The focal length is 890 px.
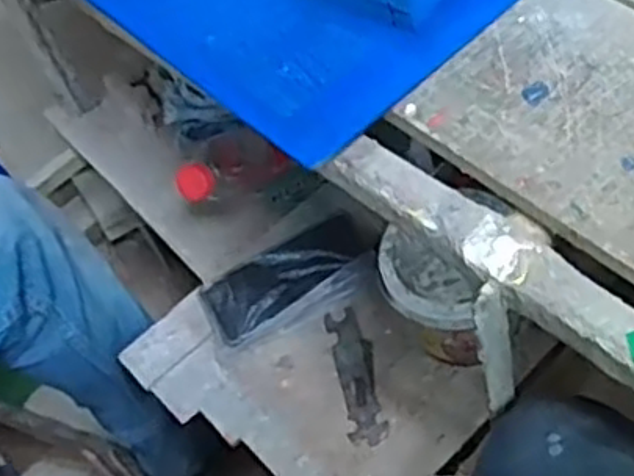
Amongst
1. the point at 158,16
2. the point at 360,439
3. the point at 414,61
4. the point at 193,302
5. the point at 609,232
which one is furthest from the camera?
the point at 193,302

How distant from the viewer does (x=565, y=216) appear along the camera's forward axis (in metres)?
0.51

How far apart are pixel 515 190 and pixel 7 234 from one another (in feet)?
1.46

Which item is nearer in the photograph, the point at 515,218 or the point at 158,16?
the point at 515,218

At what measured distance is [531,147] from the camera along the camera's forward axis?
0.55 m

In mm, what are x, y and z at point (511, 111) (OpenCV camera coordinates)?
(127, -82, 565)

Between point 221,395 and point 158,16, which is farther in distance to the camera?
point 221,395

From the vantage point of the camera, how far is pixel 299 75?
2.024ft

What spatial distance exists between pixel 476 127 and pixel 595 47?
4.20 inches

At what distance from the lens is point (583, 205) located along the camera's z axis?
512 mm

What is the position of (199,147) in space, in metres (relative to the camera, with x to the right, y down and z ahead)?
(-0.114, -0.091, 0.912)

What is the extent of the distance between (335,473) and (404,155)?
1.123ft

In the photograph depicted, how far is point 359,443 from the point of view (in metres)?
0.82

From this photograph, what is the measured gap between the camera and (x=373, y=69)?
0.61 m

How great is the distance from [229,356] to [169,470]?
265mm

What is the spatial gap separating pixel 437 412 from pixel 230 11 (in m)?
0.40

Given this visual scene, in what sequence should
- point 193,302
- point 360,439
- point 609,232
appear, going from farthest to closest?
point 193,302 → point 360,439 → point 609,232

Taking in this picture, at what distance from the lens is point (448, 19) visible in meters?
0.61

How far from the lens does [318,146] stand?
1.897ft

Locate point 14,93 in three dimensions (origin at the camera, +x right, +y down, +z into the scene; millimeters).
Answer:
(-477, -235, 1506)

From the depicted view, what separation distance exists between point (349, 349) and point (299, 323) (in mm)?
57

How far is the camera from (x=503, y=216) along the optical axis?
54.1cm
